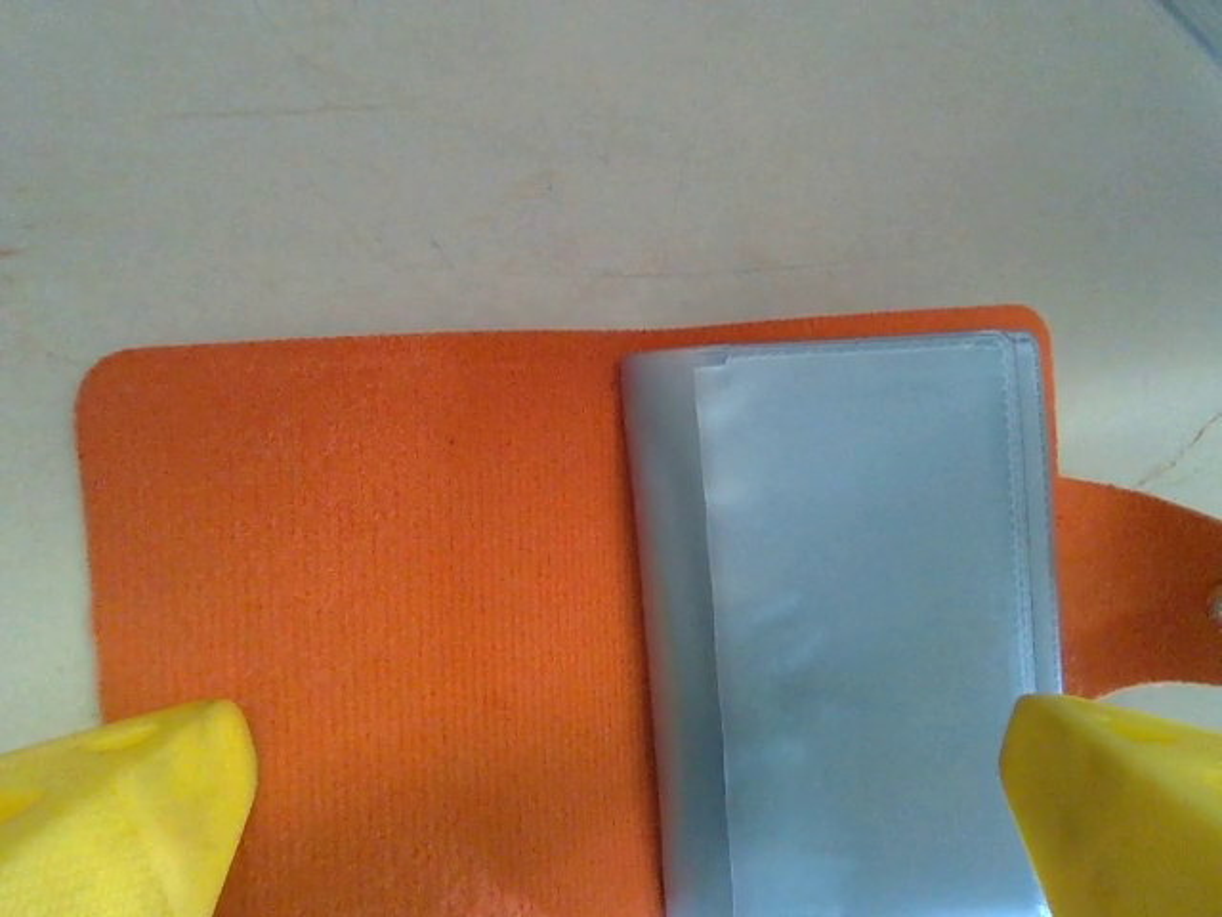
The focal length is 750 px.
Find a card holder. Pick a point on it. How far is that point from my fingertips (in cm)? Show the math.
Where the fingertips would meet: pixel (624, 736), depth ≈ 9.4 cm
Card holder: pixel (846, 495), depth ≈ 11.8 cm
Forward = object depth - fingertip depth = 11.8 - 9.4 = 2.4 cm
Right of the fingertips ≈ 3.5 cm
Down from the fingertips ≈ -2.9 cm
Straight-line distance = sqrt(forward^2 + right^2 + down^2) = sqrt(2.4^2 + 3.5^2 + (-2.9)^2) = 5.1 cm
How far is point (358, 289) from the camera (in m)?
0.106
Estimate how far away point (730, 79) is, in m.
0.129
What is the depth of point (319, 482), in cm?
10.3
